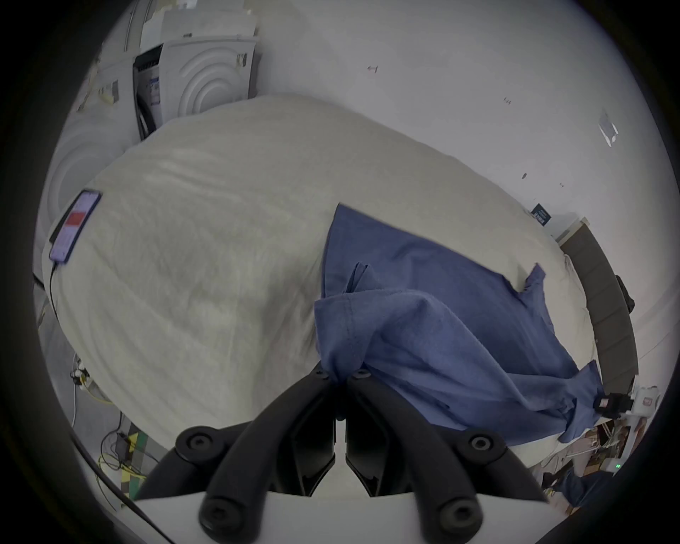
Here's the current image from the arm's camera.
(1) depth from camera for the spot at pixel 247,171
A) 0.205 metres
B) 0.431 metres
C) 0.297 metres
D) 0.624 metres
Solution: C)
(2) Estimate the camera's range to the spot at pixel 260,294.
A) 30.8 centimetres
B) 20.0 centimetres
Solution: B)
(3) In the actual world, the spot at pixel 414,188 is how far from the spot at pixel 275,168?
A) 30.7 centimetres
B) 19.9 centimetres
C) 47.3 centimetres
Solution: A)
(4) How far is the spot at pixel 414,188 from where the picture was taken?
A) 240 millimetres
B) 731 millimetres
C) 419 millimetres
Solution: C)
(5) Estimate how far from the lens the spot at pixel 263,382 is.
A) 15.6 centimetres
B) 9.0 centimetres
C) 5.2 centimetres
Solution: A)
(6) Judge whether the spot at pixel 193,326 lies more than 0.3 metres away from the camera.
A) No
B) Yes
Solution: A)
